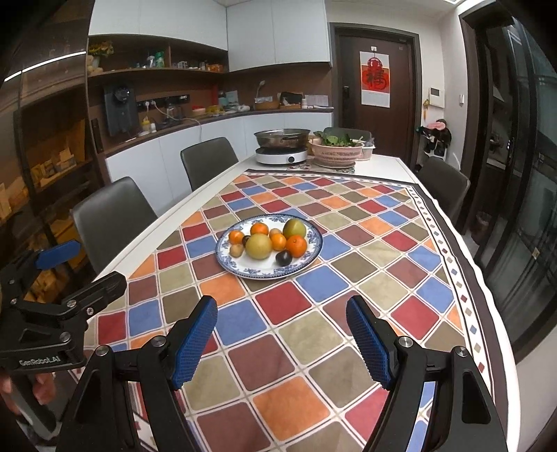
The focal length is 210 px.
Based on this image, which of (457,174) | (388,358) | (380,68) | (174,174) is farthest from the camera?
(380,68)

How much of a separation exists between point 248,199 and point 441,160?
2.699 ft

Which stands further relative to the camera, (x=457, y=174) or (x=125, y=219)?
(x=125, y=219)

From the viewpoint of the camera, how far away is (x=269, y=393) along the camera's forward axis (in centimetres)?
20.7

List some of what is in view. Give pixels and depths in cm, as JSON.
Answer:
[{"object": "white induction cooker", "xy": [281, 155], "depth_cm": 86.9}, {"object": "large yellow pear", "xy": [258, 246], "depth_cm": 38.5}, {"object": "blue-patterned white plate", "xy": [259, 273], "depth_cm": 36.3}]

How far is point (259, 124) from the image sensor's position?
1.925m

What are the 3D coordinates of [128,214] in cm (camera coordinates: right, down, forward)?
(-68.2, -11.5, 77.5)

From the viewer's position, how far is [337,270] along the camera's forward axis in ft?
1.227

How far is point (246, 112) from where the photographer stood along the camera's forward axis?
188.9 cm

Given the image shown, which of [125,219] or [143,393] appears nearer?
[143,393]

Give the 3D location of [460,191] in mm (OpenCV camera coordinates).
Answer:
(611, -164, 529)

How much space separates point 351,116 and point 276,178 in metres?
1.858

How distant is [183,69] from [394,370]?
2.024m

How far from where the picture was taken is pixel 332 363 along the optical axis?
0.234 metres

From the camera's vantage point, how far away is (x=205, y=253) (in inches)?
17.20

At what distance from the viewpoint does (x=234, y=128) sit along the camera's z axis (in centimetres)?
177.0

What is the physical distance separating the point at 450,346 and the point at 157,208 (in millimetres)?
1389

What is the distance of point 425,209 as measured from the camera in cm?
54.9
